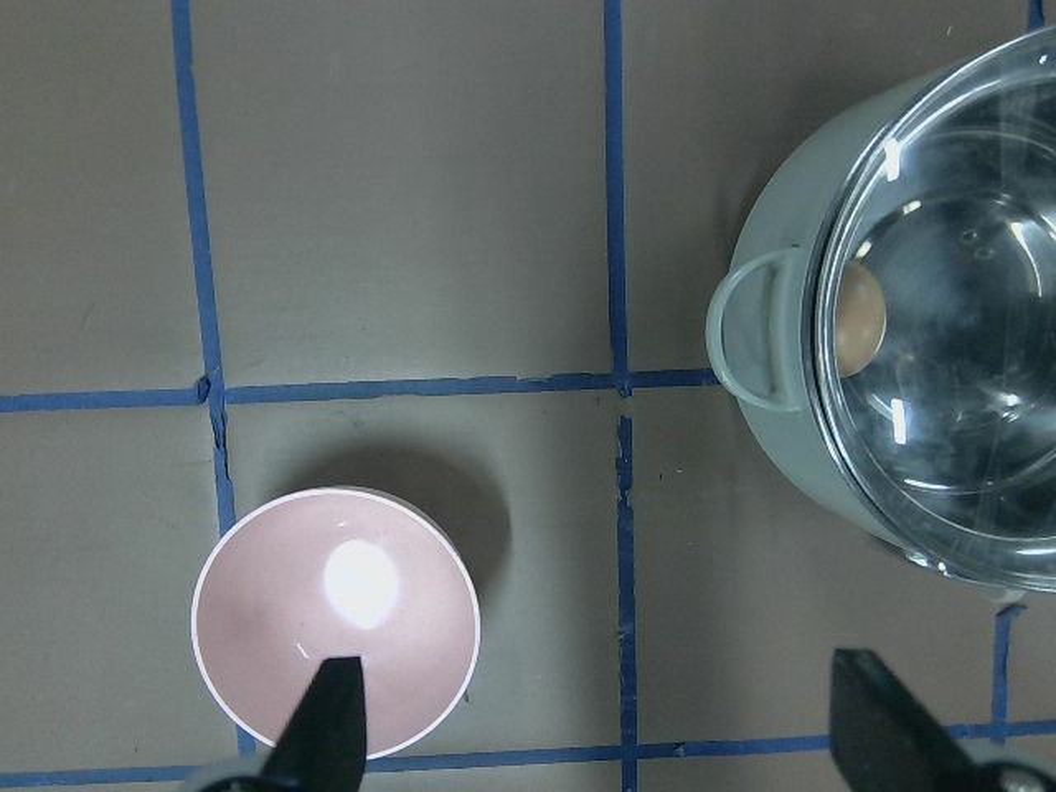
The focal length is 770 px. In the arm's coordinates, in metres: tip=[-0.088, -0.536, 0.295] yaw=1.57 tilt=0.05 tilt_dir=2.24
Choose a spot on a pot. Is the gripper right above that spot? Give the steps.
Pot: at (881, 314)
Going straight down, the gripper lands at: (537, 453)
Error right in the image ≈ 0.172 m
Error up in the image ≈ 0.078 m
Image right, in the arm's axes = (cos(yaw), sin(yaw)) = (cos(1.57), sin(1.57)) = (0.001, 1.000)
Image up, in the arm's axes = (-sin(yaw), cos(yaw)) = (-1.000, 0.001)
Move = error right · image right + error up · image up = 0.172 · (0.001, 1.000) + 0.078 · (-1.000, 0.001) = (-0.078, 0.172) m
Goal = tip + move = (-0.088, -0.536) + (-0.078, 0.172) = (-0.166, -0.364) m
Distance to move = √((-0.078)² + 0.172²) = 0.189 m
Lined up (within 0.02 m)? 0.189 ≥ 0.02, so no
